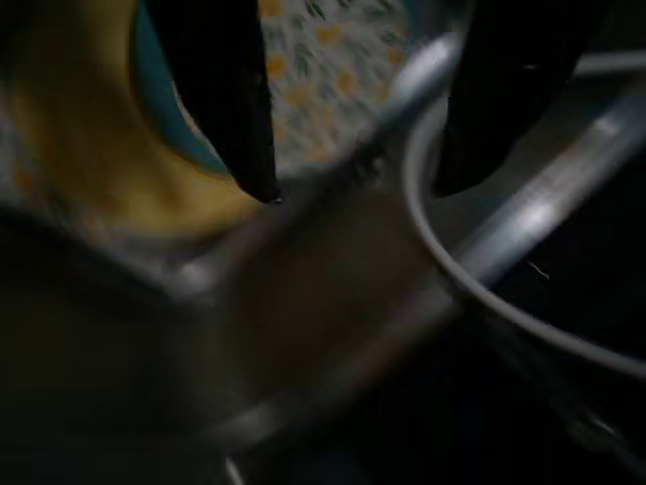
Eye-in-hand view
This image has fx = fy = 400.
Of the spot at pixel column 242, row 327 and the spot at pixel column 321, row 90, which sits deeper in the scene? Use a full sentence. Seen from the camera, of the spot at pixel column 242, row 327 and the spot at pixel column 321, row 90 the further one is the spot at pixel column 242, row 327.
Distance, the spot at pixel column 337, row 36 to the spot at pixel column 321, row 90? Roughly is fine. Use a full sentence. The estimated distance from the spot at pixel column 321, row 90 to the spot at pixel column 337, row 36 is 4cm.
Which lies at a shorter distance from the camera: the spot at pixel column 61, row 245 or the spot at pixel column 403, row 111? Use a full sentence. Comparing the spot at pixel column 61, row 245 with the spot at pixel column 403, row 111, the nearer to the camera is the spot at pixel column 61, row 245.
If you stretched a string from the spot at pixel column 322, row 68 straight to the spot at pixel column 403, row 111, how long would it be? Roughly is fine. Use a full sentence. The actual distance between the spot at pixel column 322, row 68 and the spot at pixel column 403, row 111 is close to 11cm.
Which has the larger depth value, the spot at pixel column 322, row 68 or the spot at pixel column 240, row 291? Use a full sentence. When the spot at pixel column 322, row 68 and the spot at pixel column 240, row 291 are compared by camera distance, the farther is the spot at pixel column 240, row 291.
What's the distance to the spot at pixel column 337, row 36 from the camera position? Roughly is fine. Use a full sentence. From the look of it, the spot at pixel column 337, row 36 is 29cm from the camera.
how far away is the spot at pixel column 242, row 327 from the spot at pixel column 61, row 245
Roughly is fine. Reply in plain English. Straight-line distance, the spot at pixel column 61, row 245 to the spot at pixel column 242, row 327: 16cm.
